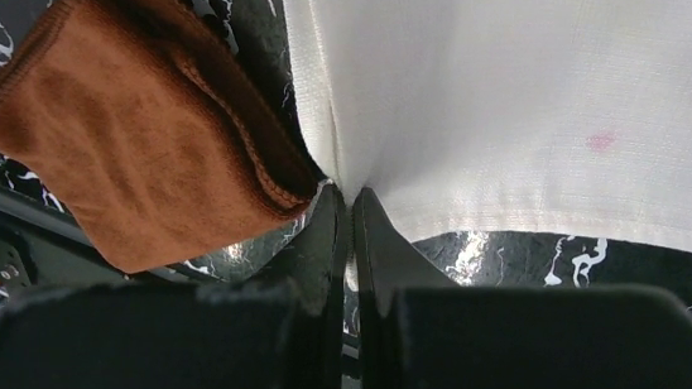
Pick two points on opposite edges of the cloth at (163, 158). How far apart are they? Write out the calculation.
Actual size ≈ 14.4 cm
Edge pixels: (34, 27), (243, 239)
Size in pixels = √((243 − 34)² + (239 − 27)²) = 298 px
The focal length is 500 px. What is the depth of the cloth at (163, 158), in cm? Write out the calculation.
Distance from the camera = focal length × actual size ÷ size in pixels = 500 × 14.4 ÷ 298 = 24.2 cm
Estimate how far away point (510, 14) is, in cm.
17.0
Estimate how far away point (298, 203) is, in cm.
22.9
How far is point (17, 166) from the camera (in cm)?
35.5
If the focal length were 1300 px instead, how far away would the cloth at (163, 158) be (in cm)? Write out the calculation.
Distance from the camera = focal length × actual size ÷ size in pixels = 1300 × 14.4 ÷ 298 = 62.8 cm
